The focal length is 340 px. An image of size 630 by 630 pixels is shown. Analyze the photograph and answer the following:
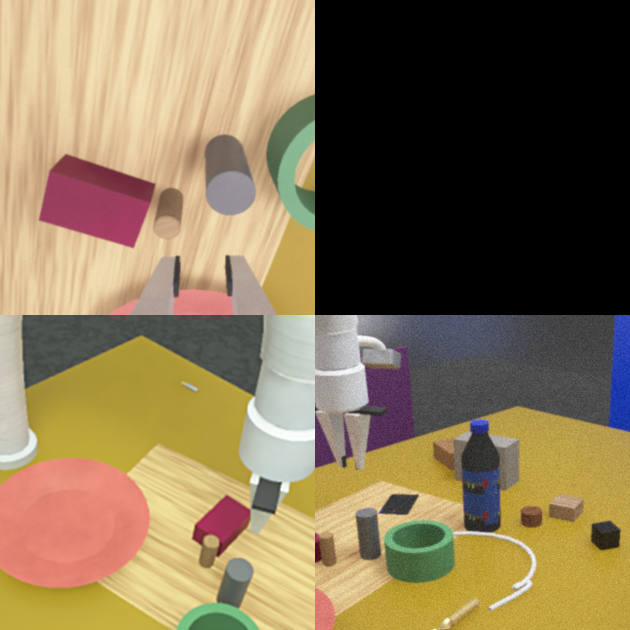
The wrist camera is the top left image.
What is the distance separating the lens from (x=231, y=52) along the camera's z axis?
24.9 centimetres

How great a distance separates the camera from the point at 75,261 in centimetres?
33.9

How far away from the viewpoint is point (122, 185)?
0.277 m

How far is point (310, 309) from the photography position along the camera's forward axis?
1.089 feet
